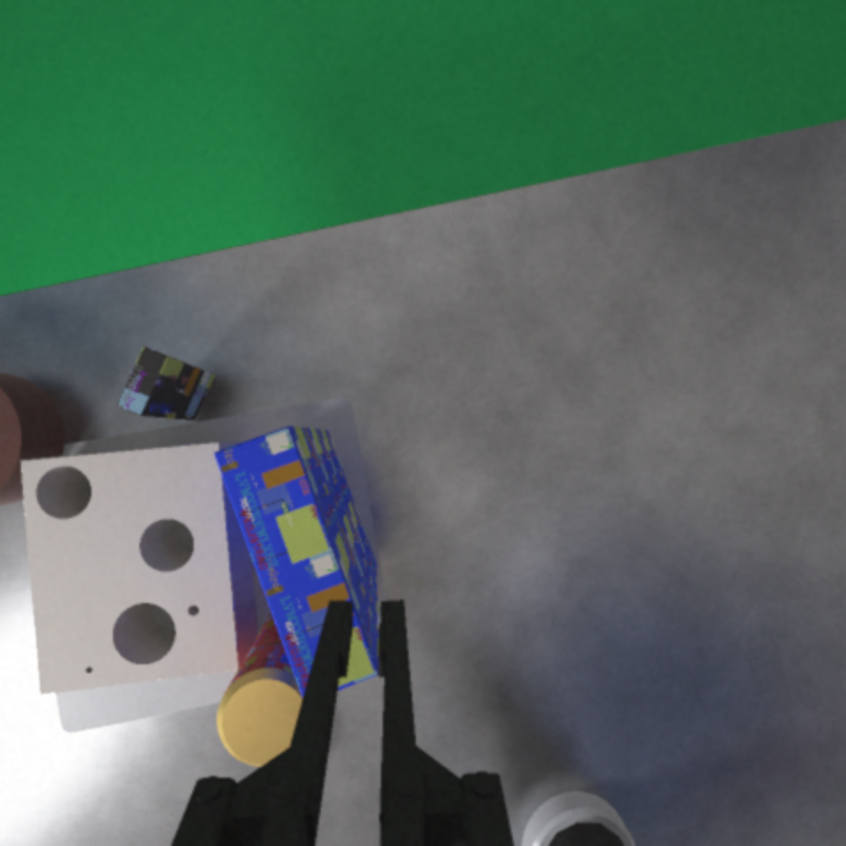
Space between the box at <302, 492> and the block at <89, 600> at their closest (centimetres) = 3.7
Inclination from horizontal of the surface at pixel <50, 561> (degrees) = 0
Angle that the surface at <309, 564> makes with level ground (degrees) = 0
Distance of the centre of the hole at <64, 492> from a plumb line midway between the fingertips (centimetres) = 20.8
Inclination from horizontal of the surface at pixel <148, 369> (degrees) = 1
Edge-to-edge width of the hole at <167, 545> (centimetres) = 3.6
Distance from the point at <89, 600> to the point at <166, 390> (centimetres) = 15.2
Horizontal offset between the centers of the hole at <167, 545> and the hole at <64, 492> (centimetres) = 7.7
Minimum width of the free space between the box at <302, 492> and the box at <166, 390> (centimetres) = 7.6
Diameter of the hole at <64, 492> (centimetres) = 3.6
